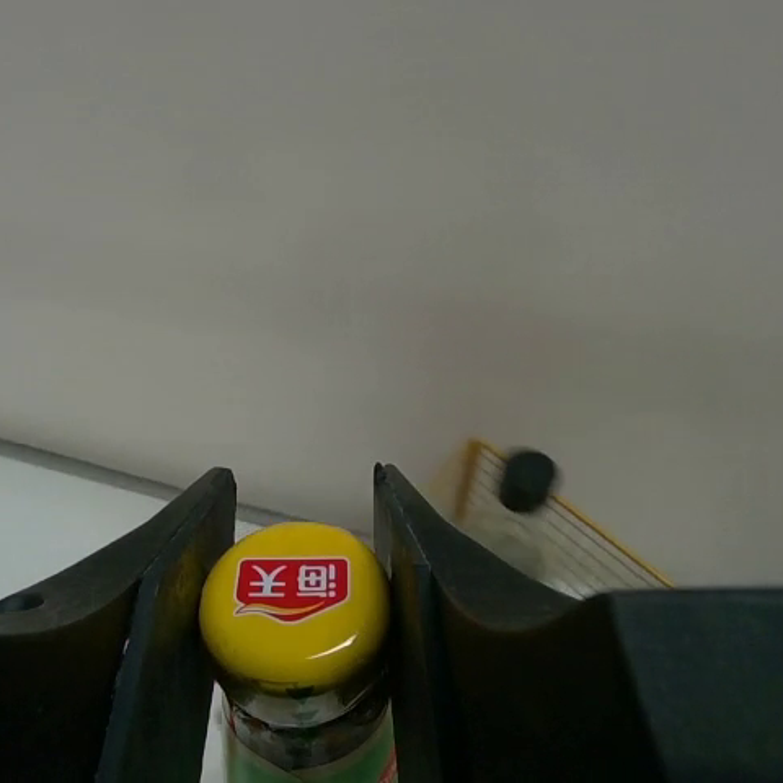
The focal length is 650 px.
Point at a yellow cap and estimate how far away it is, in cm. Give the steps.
Pixel: (294, 601)
Opposite edges: (293, 524), (293, 687)
Apparent size = 687 - 524 = 163 px
Physical size: about 2.8 cm
Depth = focal length * physical size / apparent size = 650 * 2.8 / 163 = 11.2 cm
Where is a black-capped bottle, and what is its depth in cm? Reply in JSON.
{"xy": [524, 480], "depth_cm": 33.5}
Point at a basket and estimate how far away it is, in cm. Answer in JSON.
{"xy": [596, 553], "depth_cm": 59.2}
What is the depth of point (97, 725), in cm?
6.2
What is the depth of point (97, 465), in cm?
72.4
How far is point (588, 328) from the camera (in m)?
0.448
